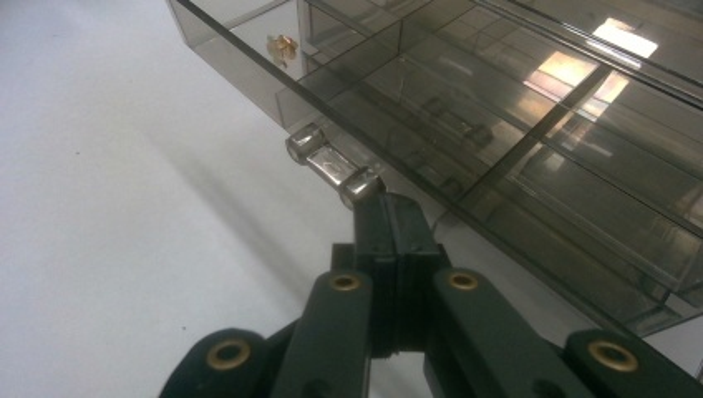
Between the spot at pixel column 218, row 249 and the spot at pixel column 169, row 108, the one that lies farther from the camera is the spot at pixel column 169, row 108.
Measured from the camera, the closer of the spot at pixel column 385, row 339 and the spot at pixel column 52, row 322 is the spot at pixel column 385, row 339.
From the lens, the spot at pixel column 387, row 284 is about eight centimetres away.
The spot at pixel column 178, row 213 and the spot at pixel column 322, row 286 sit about sixteen centimetres from each other.
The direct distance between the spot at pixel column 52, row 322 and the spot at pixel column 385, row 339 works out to seventeen centimetres.
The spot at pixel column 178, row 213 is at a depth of twenty centimetres.
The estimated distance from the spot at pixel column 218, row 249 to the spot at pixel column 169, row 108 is twelve centimetres.
